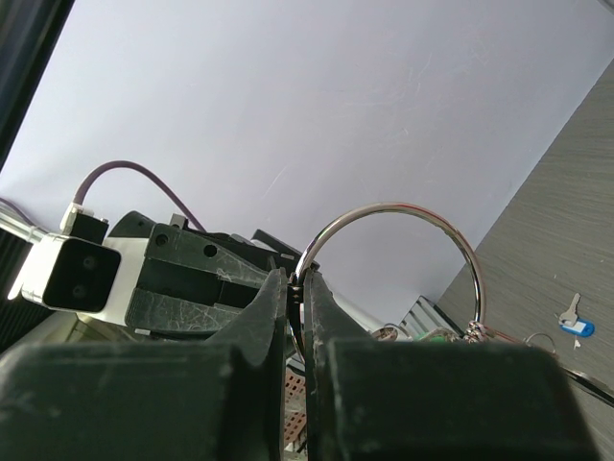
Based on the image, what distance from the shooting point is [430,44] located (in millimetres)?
747

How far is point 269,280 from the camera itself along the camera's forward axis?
129mm

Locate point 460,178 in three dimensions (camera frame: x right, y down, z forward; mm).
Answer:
(346, -124, 821)

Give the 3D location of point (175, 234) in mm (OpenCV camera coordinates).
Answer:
(-75, 0, 222)

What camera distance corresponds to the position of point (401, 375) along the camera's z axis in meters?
0.033

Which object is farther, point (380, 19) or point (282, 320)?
point (380, 19)

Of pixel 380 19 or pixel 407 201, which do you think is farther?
pixel 407 201

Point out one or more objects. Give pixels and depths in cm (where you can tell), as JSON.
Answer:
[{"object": "big ring", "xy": [402, 206]}, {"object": "blue-headed key", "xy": [573, 321], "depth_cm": 51.6}]

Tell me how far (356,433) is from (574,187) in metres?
0.773

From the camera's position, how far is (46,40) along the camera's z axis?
2.191 ft

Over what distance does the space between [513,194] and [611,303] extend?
40.1cm

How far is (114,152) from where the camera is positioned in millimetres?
758

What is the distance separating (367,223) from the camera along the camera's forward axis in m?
0.833

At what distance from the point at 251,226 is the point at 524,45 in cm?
67.3

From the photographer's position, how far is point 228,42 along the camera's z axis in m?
0.720

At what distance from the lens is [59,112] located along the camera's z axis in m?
0.731

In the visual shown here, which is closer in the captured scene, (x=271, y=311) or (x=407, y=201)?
(x=271, y=311)

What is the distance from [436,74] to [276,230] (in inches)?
18.20
